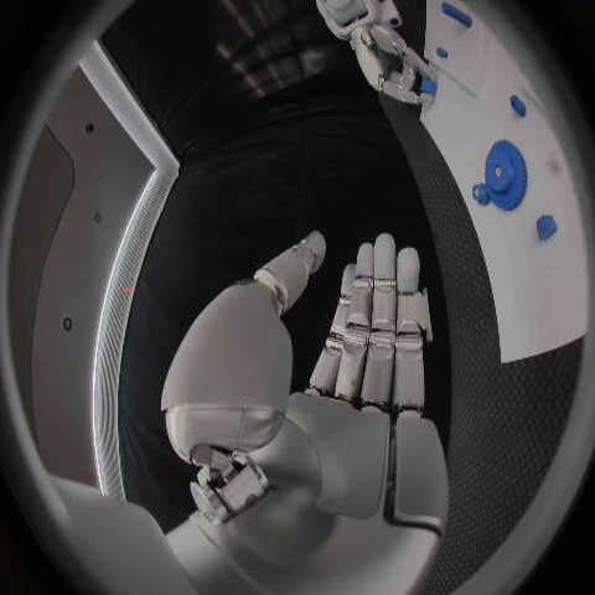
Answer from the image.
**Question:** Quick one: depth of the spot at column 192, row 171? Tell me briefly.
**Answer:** Looks like 1213 millimetres.

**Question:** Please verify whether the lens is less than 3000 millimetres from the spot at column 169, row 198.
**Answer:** yes

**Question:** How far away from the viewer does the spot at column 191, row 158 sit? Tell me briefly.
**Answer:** 1312 millimetres.

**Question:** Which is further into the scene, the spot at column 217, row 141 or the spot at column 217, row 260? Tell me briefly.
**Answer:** The spot at column 217, row 141, by depth.

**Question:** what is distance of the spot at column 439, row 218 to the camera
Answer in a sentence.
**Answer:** The depth is 251 millimetres.

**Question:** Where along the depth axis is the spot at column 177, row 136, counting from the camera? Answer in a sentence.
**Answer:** The spot at column 177, row 136 sits about 1051 millimetres away.

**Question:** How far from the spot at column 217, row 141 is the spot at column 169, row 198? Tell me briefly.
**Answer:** Around 622 millimetres.

